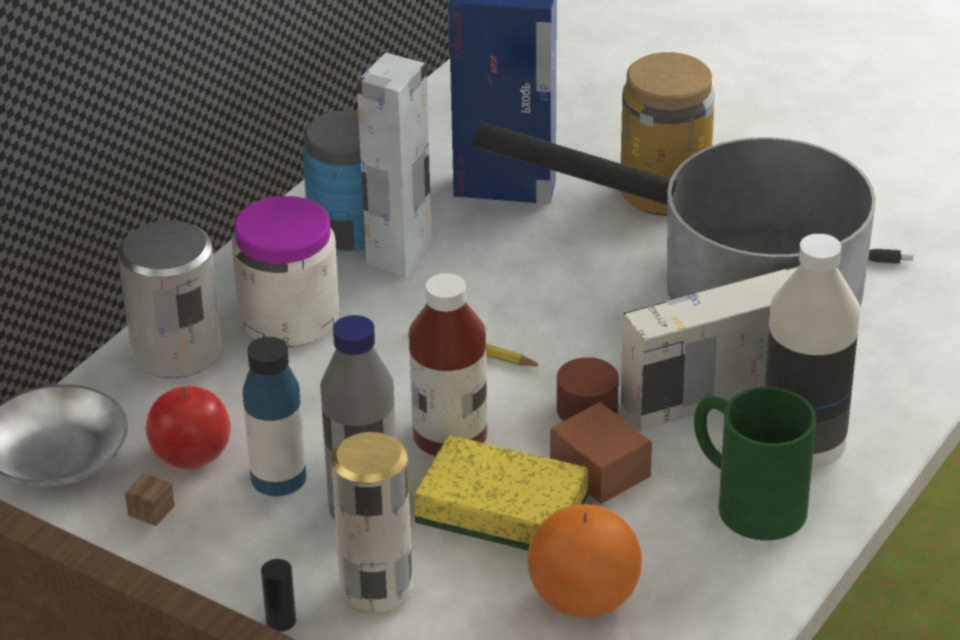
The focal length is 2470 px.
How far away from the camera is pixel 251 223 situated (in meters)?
1.992

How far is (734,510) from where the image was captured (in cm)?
183.3

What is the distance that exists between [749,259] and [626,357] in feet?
0.433

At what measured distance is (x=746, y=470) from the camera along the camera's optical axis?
5.912 ft

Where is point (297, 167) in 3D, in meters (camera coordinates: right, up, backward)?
(-0.179, 0.149, -2.416)

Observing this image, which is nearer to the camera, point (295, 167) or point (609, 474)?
point (609, 474)

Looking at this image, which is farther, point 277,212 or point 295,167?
point 295,167

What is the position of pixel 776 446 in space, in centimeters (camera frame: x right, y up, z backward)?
(21.4, -9.1, -178.0)

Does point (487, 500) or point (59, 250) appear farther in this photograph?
point (59, 250)

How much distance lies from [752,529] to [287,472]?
35.3 cm

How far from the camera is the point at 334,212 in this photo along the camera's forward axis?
6.887 ft

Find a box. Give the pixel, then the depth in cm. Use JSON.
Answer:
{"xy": [395, 163], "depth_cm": 202.9}

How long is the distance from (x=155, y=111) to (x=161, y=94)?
16 mm

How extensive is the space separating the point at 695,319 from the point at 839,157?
0.829 ft

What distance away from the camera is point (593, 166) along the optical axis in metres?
2.044

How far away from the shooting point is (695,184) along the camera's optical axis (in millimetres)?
2087

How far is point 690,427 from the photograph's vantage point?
194.0cm

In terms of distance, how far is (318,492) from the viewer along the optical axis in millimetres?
1887
